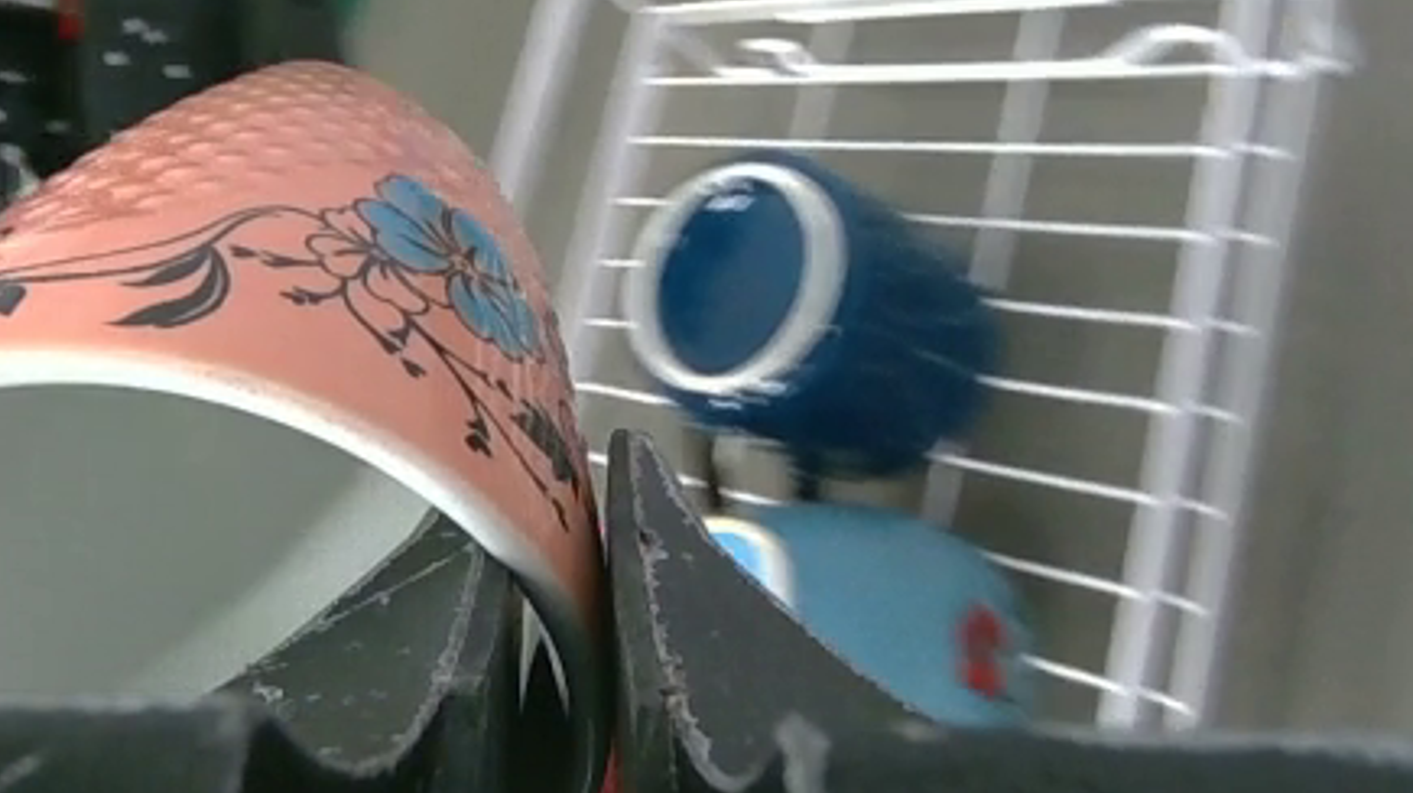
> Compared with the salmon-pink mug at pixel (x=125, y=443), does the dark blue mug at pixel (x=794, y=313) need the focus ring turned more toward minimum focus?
No.
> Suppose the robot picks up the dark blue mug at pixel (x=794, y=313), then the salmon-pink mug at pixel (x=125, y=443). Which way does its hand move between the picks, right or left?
Left.
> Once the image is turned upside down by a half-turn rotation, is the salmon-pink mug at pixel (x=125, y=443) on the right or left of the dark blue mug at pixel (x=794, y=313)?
Right.
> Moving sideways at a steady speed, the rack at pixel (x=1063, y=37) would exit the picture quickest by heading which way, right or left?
Right.
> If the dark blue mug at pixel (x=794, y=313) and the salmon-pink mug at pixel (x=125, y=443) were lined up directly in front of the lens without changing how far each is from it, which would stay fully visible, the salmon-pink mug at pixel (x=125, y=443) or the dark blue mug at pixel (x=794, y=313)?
The salmon-pink mug.
